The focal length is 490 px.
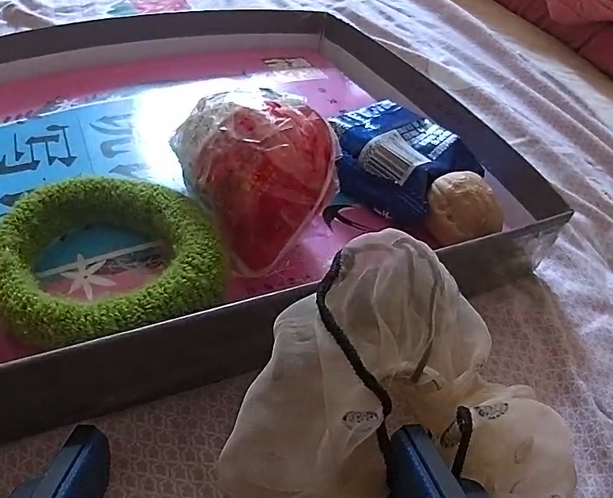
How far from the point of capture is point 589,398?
162 millimetres

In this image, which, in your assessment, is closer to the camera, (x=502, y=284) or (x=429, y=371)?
(x=429, y=371)

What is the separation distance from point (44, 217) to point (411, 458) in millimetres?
131

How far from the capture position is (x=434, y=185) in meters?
0.186

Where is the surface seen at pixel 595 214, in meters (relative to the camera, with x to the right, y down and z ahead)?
(0.175, -0.025, 0.259)

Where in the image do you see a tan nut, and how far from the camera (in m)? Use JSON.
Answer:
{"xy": [468, 206], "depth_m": 0.179}

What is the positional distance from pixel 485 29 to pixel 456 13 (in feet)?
0.135

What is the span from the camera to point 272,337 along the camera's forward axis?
0.134 m

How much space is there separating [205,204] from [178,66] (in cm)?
16.1

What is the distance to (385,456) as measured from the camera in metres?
0.103

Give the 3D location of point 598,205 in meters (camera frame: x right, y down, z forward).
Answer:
(0.187, -0.033, 0.272)

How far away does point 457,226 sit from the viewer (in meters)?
0.180

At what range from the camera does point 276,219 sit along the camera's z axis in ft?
0.484

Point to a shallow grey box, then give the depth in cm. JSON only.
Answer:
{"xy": [9, 404], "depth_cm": 9.9}

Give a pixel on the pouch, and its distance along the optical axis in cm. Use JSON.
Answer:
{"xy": [365, 380], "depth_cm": 10.1}

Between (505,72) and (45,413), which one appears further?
(505,72)

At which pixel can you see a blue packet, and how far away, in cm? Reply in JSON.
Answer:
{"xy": [400, 155], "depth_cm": 19.4}

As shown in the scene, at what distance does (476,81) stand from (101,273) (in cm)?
33.8

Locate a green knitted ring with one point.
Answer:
(104,258)

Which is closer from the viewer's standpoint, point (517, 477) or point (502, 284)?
point (517, 477)

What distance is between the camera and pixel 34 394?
0.331 ft

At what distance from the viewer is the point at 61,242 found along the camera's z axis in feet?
0.501
